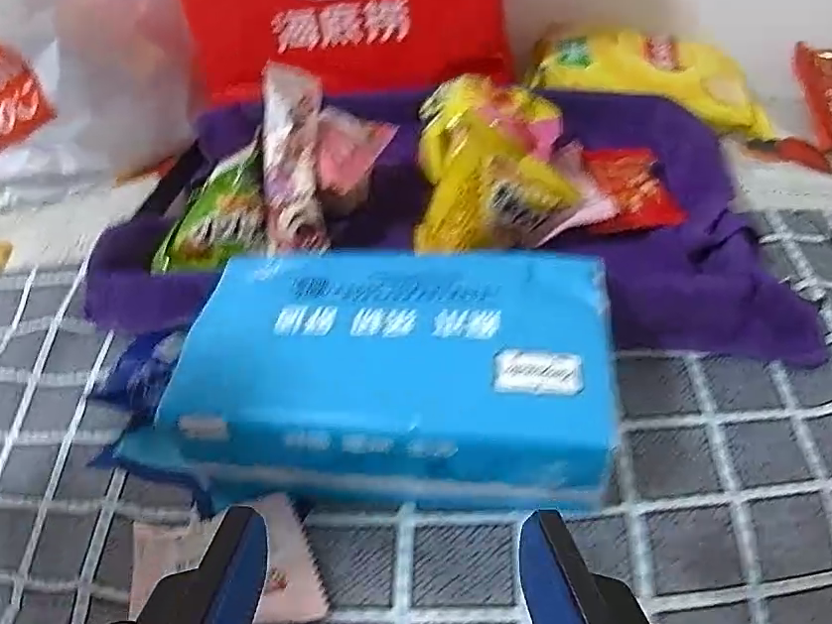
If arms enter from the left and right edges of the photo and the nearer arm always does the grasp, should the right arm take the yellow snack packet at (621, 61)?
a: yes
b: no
a
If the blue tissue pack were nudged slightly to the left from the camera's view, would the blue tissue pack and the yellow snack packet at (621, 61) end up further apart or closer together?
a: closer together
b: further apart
b
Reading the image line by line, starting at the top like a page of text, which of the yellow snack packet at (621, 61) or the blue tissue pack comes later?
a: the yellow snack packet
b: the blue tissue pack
b
